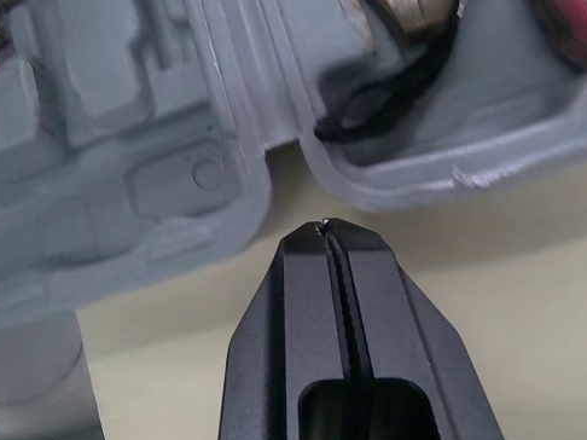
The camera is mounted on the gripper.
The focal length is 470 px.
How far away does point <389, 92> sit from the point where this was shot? 10.1cm.
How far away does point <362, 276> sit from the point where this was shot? 7.3cm.
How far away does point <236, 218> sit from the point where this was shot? 9.8cm.
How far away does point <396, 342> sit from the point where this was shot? 6.4cm.
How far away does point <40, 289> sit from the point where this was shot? 11.0cm.
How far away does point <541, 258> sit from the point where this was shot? 10.1cm.
